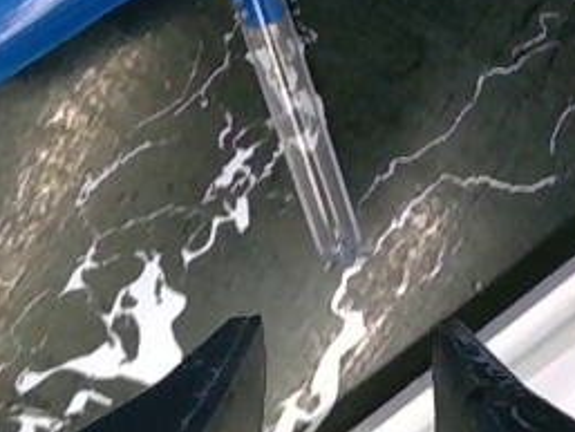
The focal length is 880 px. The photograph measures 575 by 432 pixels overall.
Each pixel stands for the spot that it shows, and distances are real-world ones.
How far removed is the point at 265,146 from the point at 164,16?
44mm

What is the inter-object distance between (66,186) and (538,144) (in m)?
0.132

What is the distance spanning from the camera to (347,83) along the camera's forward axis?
0.783 ft

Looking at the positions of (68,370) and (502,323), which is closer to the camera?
(502,323)

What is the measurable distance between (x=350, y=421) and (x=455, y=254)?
0.060 metres

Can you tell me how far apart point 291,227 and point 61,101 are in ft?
0.234

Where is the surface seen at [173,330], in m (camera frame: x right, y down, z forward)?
(-0.033, 0.033, 0.256)

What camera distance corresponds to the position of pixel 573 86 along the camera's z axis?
0.779 feet

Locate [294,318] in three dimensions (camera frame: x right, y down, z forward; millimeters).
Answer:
(2, 30, 255)

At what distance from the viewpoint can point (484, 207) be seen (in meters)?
0.246

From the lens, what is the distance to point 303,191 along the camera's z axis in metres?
0.242

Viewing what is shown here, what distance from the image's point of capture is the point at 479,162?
24.3 cm

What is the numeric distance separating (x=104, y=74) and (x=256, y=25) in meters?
0.044

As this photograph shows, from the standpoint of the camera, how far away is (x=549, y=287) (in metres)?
0.234

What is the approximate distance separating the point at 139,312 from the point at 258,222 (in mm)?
43

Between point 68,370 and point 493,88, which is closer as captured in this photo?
point 493,88

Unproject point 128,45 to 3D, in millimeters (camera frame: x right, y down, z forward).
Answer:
(-42, -45, 238)

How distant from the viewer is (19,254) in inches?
9.91

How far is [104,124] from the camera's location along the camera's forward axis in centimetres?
24.3

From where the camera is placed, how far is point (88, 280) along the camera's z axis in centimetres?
25.3
